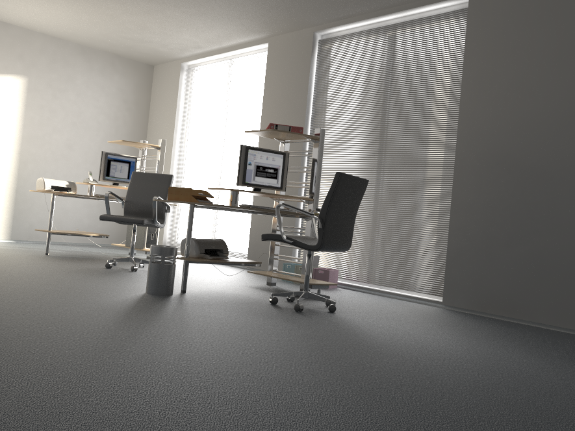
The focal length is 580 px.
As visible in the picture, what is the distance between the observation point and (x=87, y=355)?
246 cm

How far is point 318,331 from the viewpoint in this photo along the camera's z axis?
3540 mm

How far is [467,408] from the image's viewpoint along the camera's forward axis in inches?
88.1

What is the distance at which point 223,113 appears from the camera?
8.21 metres

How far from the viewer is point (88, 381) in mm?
2101

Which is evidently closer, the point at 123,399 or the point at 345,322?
the point at 123,399

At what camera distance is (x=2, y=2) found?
22.8 ft

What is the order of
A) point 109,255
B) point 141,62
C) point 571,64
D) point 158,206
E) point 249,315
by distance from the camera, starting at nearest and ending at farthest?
point 249,315, point 571,64, point 158,206, point 109,255, point 141,62

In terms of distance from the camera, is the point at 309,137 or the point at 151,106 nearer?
the point at 309,137

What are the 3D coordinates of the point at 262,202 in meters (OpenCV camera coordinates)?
(-0.32, -0.17, 7.23)

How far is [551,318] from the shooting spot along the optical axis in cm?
464

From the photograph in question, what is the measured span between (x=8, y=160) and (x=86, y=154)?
3.69 feet

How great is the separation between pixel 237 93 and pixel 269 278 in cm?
315

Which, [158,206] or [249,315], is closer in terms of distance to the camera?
[249,315]

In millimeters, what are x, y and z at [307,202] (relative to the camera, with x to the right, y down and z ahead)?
(190, -121, 5444)

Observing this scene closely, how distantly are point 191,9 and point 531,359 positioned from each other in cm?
523

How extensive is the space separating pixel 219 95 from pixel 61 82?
2.33 m

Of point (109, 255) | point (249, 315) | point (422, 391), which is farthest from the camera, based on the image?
point (109, 255)

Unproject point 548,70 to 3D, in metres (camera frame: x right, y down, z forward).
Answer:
(2.17, -1.21, 4.80)

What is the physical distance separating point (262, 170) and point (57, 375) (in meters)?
3.40

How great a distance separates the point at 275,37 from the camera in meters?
7.28

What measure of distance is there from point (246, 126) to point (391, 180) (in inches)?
99.7

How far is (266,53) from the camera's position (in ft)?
24.7
